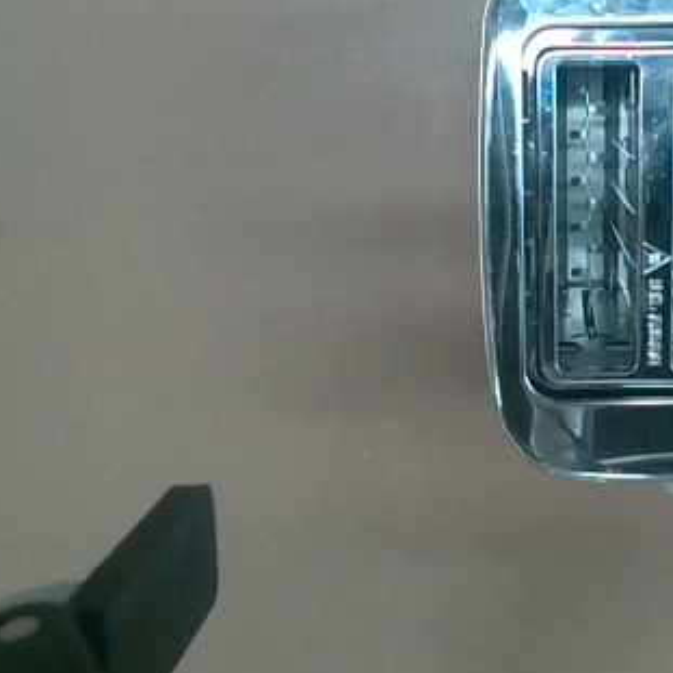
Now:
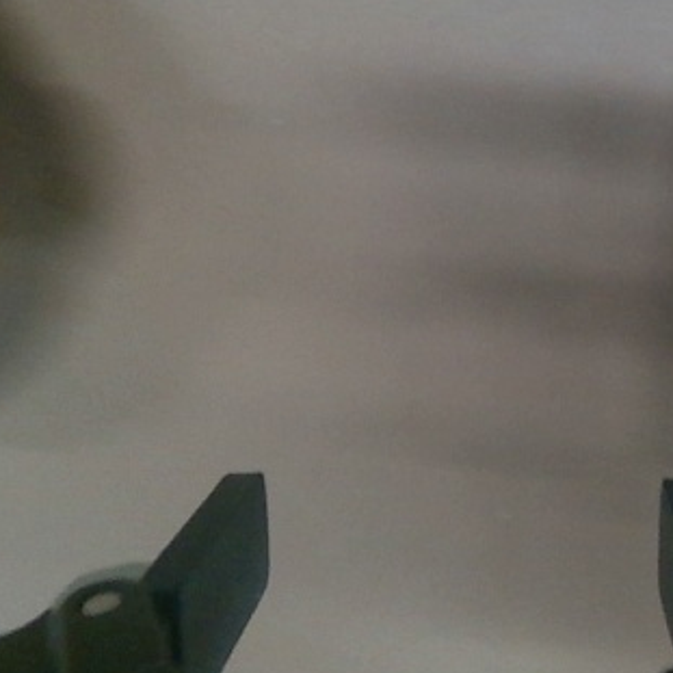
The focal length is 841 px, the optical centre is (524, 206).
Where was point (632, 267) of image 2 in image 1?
[435, 232]
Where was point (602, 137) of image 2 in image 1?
[396, 134]
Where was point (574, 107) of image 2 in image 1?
[372, 114]
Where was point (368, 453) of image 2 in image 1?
[250, 415]
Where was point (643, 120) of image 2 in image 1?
[425, 117]
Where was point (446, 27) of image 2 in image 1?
[268, 65]
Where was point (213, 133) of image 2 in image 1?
[98, 169]
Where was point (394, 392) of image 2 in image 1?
[265, 360]
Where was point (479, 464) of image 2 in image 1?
[340, 411]
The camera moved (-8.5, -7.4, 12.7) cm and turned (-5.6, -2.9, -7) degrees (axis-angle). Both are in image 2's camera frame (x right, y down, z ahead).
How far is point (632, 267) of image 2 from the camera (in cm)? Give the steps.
In image 1: (435, 232)
Lens distortion: small
Corrected for the turn = (435, 232) rotated by (5.6, 2.9, 7) degrees = (480, 142)
Disparity in x = 480 − 632 = -152 px
Pixels from centre = 480 − 524 = -44 px
Depth = (focal length × move right − pixels from centre × move ahead) / disparity = (841 × (-8.5) − (-44) × 12.7) / (-152) = (-7148.5 − (-558.8)) / (-152) = -6589.7 / (-152) = 43.4 cm
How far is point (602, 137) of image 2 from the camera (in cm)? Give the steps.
In image 1: (396, 134)
Lens distortion: small
Corrected for the turn = (396, 134) rotated by (5.6, 2.9, 7) degrees = (453, 38)
Disparity in x = 453 − 602 = -149 px
Pixels from centre = 453 − 524 = -71 px
Depth = (focal length × move right − pixels from centre × move ahead) / disparity = (841 × (-8.5) − (-71) × 12.7) / (-149) = (-7148.5 − (-901.7)) / (-149) = -6246.8 / (-149) = 41.9 cm
